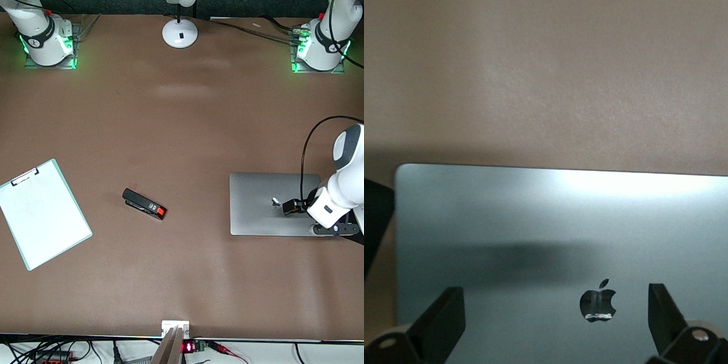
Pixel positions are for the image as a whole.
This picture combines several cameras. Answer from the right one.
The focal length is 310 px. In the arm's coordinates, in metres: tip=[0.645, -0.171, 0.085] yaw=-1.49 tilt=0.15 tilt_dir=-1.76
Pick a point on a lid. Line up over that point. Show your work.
Lid: pixel (583, 218)
Where the gripper would land: (548, 240)
Offset right in the image: about 0.028 m
Offset up in the image: about 0.015 m
Image right, in the arm's axes = (cos(yaw), sin(yaw)) = (cos(-1.49), sin(-1.49)) = (0.081, -0.997)
Image up, in the arm's axes = (-sin(yaw), cos(yaw)) = (0.997, 0.081)
Move = offset right * image right + offset up * image up = 0.028 * (0.081, -0.997) + 0.015 * (0.997, 0.081) = (0.017, -0.027) m
Goal = tip + move = (0.645, -0.171) + (0.017, -0.027) = (0.662, -0.198) m
Distance to move = sqrt(0.017^2 + (-0.027)^2) = 0.032 m
Lined up before the move (within 0.02 m)? 0.032 >= 0.02, so no
